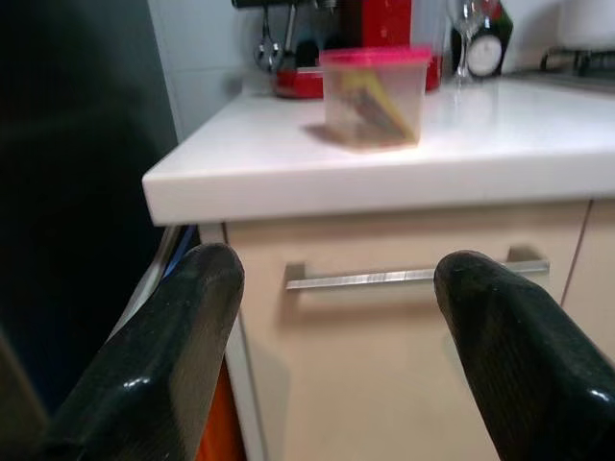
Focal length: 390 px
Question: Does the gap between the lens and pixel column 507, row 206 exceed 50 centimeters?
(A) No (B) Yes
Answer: A

